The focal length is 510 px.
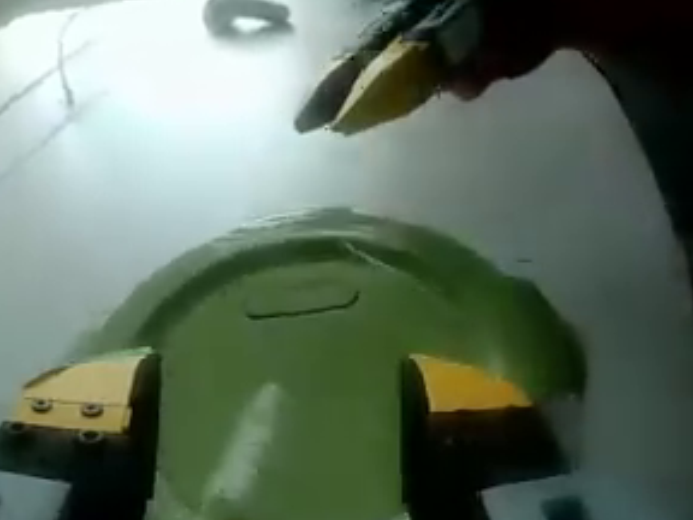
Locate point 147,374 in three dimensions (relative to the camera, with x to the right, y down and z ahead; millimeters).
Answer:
(-44, 28, 110)

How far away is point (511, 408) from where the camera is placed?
9.6cm

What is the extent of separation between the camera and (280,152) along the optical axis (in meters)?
0.41

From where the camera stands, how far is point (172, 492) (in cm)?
14.4

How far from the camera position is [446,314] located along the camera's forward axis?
0.19 meters

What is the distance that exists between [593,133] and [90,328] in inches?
16.08

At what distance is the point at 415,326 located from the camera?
190 millimetres

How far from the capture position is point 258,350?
0.615 ft

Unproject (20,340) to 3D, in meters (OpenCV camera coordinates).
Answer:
(-0.200, 0.061, 0.274)

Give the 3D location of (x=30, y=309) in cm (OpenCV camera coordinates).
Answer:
(-20.5, 4.2, 29.3)

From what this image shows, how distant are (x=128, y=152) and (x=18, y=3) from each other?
5.249 feet

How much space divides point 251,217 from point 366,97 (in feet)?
0.52

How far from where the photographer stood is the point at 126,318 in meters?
0.19

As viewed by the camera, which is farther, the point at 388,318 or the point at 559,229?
the point at 559,229

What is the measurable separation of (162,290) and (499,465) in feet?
0.53

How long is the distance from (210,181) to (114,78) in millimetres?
311

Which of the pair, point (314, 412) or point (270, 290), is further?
point (270, 290)

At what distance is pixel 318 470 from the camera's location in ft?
0.50

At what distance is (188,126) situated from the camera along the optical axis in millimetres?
460

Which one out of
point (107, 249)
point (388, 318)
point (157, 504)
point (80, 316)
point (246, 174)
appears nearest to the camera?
point (157, 504)

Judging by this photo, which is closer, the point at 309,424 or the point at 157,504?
the point at 157,504

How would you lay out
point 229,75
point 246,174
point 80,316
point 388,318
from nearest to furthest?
1. point 388,318
2. point 80,316
3. point 246,174
4. point 229,75

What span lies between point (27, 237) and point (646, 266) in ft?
1.46
